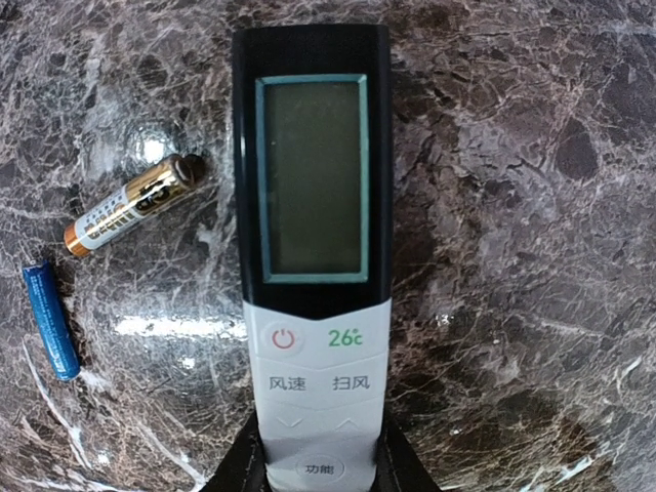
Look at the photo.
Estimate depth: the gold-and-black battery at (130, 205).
79 mm
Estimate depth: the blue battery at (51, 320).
93 mm
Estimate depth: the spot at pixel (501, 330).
91 mm
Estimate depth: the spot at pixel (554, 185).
80 mm
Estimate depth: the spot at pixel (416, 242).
86 mm
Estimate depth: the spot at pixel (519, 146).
79 mm
